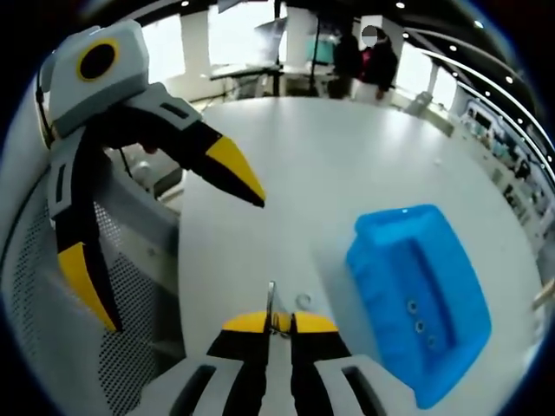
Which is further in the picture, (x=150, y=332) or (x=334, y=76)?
(x=334, y=76)

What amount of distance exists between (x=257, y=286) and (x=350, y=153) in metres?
0.277

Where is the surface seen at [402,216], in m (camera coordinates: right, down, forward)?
(0.117, -0.005, 0.146)

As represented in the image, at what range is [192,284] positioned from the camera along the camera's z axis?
151 mm

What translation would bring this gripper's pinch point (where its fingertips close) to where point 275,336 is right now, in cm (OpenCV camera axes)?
(-0.7, 3.1, 0.2)

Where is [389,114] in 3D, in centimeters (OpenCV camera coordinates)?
(45.3, -44.0, 56.3)

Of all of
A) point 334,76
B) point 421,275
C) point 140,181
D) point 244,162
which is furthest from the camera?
point 334,76

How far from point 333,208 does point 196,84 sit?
376.3cm

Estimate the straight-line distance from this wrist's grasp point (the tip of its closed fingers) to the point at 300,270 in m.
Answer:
0.046

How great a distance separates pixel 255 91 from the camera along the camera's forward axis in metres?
1.651

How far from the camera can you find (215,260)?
0.552ft

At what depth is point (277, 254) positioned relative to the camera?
175mm

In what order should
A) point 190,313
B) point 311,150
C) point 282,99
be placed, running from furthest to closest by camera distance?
point 282,99 → point 311,150 → point 190,313

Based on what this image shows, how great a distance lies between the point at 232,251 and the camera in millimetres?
175

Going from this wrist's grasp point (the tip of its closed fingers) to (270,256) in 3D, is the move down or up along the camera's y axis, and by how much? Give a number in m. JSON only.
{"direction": "up", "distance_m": 0.029}

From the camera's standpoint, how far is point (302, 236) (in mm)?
190

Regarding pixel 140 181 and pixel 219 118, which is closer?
pixel 219 118

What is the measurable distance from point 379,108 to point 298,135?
576 mm

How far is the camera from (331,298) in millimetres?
149

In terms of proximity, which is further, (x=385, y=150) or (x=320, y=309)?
(x=385, y=150)

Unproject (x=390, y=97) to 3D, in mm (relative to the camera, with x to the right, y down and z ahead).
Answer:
(1814, -2030, 2085)

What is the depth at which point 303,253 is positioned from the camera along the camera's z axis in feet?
0.580

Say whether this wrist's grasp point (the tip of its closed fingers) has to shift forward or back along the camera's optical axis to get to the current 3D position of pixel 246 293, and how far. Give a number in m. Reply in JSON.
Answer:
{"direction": "forward", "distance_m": 0.025}

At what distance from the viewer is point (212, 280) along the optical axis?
156mm

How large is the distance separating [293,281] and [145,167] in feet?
2.574

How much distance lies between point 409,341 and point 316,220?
0.505 feet

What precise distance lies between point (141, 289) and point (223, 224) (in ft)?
0.375
